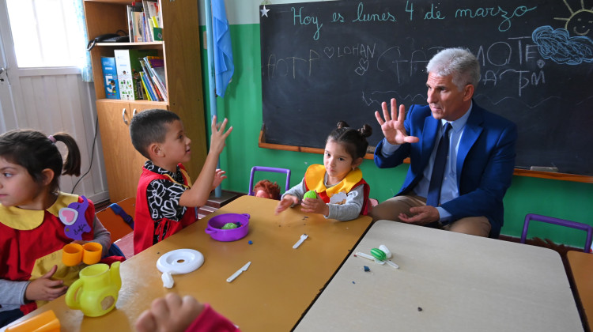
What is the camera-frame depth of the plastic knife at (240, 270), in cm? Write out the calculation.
Opposite edges: (227, 282), (251, 262)
True size across the line of sight ~ 9.6 cm
Size in pixels = sqrt((251 - 227)**2 + (282 - 262)**2) = 31 px
Focal length ~ 360 px
Distance = focal length * true size / size in pixels = 360 * 9.6 / 31 = 111.5 cm
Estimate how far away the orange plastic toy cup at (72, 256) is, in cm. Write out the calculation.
Opposite edges: (72, 243), (72, 266)
True size across the line of sight ~ 6.8 cm
Size in pixels = 266 - 243 = 23 px
Distance = focal length * true size / size in pixels = 360 * 6.8 / 23 = 106.4 cm
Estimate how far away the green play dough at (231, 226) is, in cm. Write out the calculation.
Opposite edges: (221, 227), (239, 225)
True size across the line of sight ~ 7.1 cm
Size in pixels = sqrt((239 - 221)**2 + (227 - 225)**2) = 18 px
Distance = focal length * true size / size in pixels = 360 * 7.1 / 18 = 142.0 cm
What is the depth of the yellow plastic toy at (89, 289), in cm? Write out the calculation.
Opposite edges: (67, 289), (120, 289)
True size across the line of sight ~ 12.7 cm
Size in pixels = 120 - 67 = 53 px
Distance = focal length * true size / size in pixels = 360 * 12.7 / 53 = 86.3 cm
